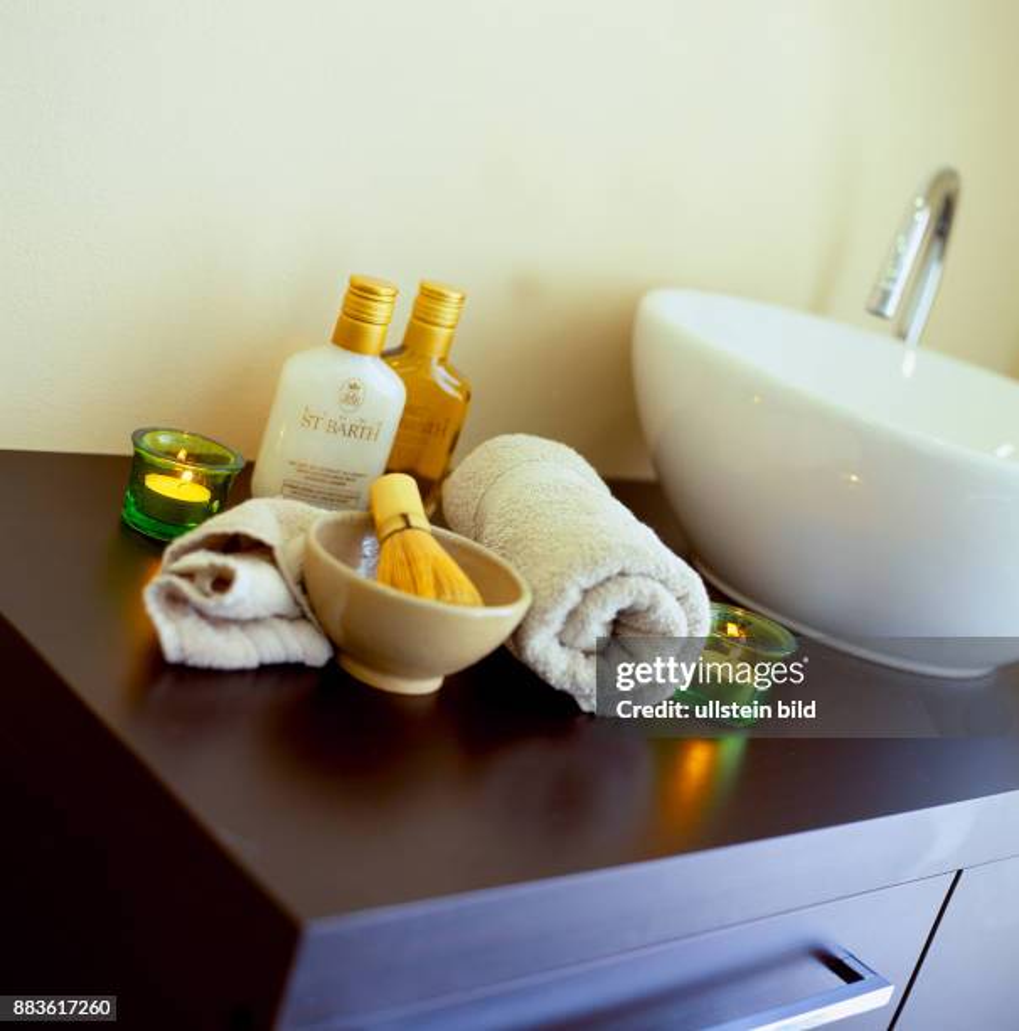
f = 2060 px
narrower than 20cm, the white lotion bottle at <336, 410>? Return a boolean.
true
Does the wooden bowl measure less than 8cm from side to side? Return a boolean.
false
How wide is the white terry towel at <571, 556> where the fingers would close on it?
11cm
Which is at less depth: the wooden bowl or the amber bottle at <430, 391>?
the wooden bowl
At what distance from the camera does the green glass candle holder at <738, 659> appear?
137cm
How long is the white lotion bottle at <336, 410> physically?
16cm
